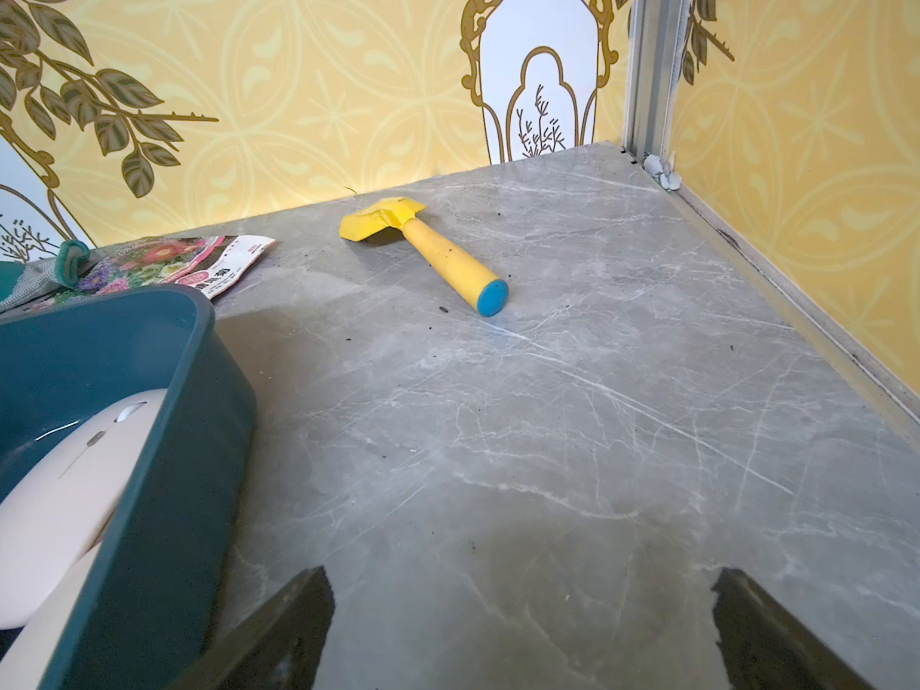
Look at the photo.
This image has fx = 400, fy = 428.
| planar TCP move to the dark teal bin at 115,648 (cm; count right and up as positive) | [-11, -3] |
